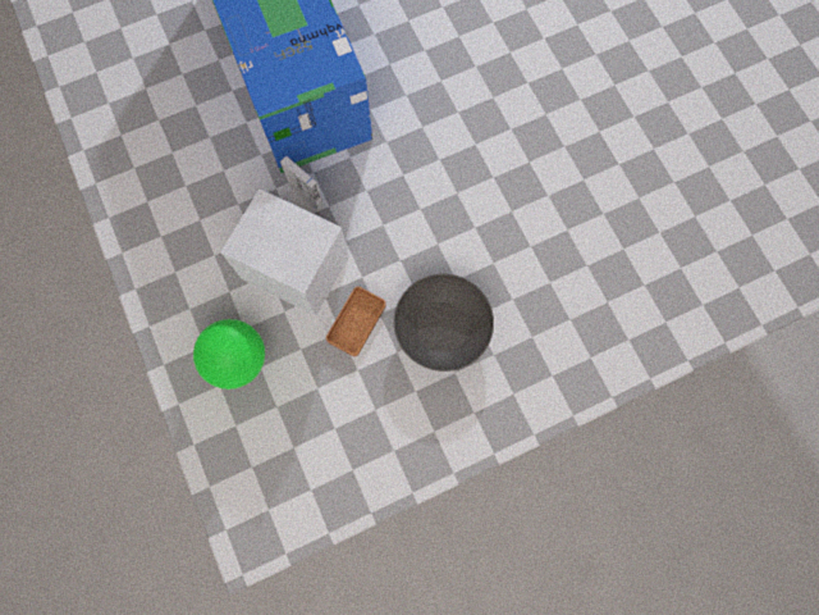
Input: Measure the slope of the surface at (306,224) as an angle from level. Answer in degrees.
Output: 0 deg.
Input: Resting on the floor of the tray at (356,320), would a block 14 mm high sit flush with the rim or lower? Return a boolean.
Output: False
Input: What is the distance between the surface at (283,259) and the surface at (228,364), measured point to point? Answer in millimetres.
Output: 108 mm.
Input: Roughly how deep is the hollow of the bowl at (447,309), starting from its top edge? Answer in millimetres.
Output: 22 mm.
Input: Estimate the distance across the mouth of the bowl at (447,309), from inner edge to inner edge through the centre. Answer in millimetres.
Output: 95 mm.
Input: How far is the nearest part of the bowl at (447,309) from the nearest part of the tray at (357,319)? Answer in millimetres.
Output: 20 mm.
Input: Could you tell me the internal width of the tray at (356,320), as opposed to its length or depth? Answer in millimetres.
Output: 33 mm.
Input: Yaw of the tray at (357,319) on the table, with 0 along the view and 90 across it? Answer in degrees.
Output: 29 deg.
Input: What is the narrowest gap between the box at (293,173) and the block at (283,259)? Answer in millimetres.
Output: 30 mm.
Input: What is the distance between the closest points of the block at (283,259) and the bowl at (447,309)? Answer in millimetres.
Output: 72 mm.
